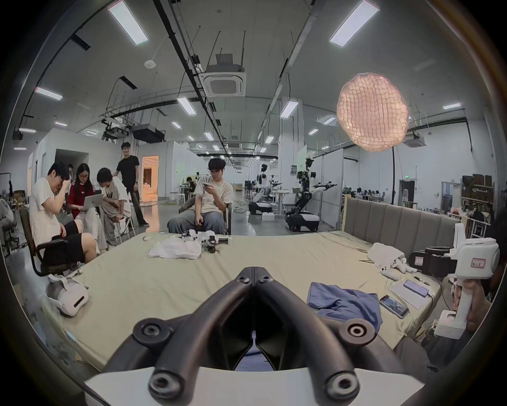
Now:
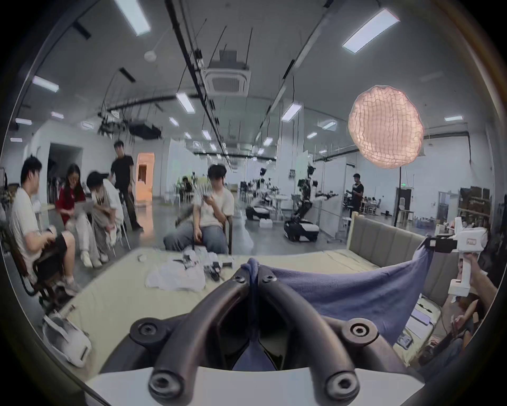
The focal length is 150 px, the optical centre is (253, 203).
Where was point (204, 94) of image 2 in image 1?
[203, 97]
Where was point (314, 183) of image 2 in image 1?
[313, 174]
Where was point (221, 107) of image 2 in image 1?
[222, 109]
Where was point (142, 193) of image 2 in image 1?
[148, 195]
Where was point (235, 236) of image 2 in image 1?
[238, 229]
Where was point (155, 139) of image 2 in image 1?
[158, 142]
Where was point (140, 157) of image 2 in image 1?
[145, 160]
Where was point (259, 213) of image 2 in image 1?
[262, 207]
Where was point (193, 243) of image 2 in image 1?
[195, 227]
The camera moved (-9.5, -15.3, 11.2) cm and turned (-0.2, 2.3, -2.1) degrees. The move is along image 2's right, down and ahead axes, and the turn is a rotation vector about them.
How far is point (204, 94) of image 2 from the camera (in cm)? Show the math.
Match in image 1: (203, 97)
Lens distortion: too large to triangulate
Depth by eye ≈ 390.3 cm
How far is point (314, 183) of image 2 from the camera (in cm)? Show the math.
Match in image 1: (313, 174)
Lens distortion: small
With the camera's turn undone = (313, 174) rotated by (0.2, -2.3, 2.1) degrees = (307, 176)
Disparity in x = 307 - 314 = -7 px, too small to triangulate
Depth by eye ≈ 270.3 cm
